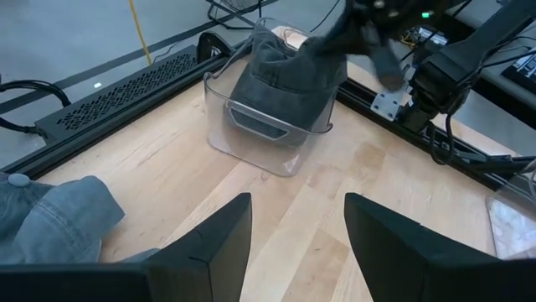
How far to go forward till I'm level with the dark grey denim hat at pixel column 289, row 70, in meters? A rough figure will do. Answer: 0.30
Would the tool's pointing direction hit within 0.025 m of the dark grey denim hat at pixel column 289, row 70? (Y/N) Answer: N
